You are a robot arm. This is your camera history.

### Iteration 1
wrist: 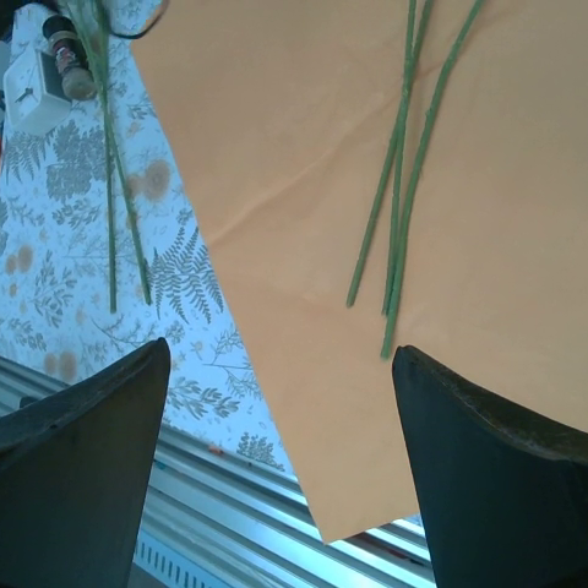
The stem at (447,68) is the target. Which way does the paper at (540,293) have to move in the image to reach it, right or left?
left

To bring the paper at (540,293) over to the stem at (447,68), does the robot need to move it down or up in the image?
up


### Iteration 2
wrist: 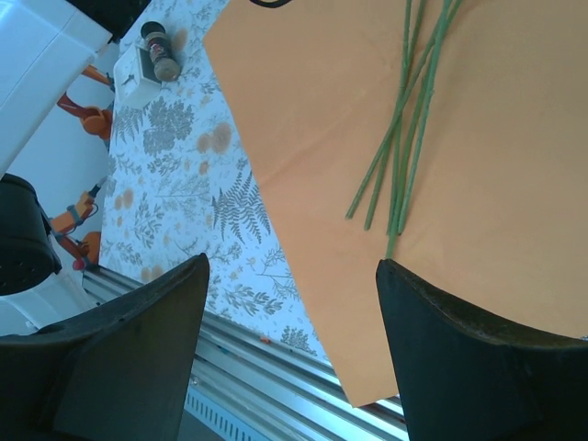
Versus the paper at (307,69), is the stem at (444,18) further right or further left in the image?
right

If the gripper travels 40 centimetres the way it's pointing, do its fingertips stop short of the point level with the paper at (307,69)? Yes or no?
no

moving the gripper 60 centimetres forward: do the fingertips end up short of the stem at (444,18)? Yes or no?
no

